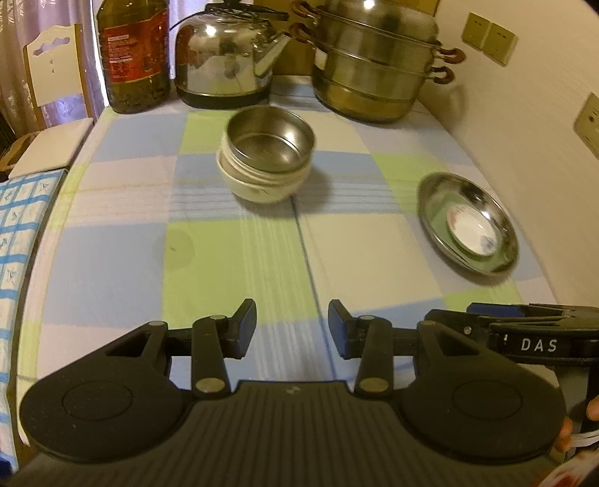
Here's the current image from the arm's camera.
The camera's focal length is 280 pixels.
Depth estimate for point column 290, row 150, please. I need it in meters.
Around 0.367 meters.
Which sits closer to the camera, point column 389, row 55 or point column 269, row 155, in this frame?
Point column 269, row 155.
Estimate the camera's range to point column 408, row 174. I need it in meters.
Around 0.482 meters.
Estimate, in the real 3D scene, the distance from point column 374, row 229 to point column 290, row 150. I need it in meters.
Around 0.162 meters.
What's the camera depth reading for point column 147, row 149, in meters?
Around 0.435 meters.
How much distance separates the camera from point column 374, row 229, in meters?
Around 0.391 meters.
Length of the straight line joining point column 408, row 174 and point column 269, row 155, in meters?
Around 0.273 meters.
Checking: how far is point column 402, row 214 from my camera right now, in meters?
Around 0.417 meters.
